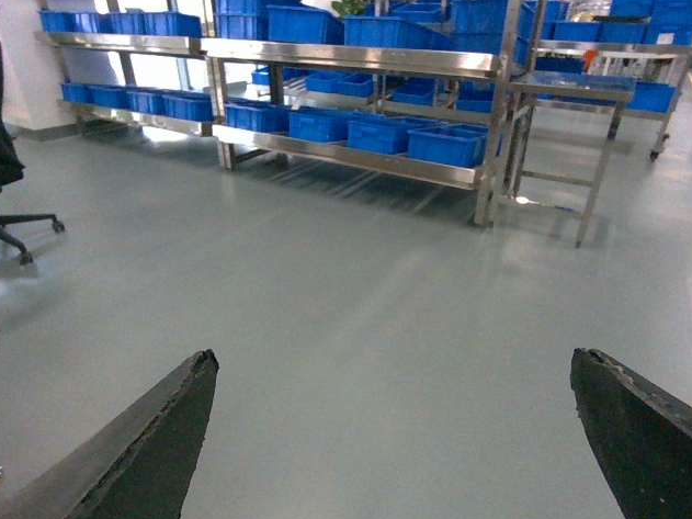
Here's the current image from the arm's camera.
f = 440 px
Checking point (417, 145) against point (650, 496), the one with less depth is point (650, 496).
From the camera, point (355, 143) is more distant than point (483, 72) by 1.9 ft.
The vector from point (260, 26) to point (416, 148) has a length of 3.9 ft.
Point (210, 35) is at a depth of 9.4 ft.
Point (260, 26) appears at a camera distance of 8.5 ft.
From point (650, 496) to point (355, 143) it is 8.6 ft.
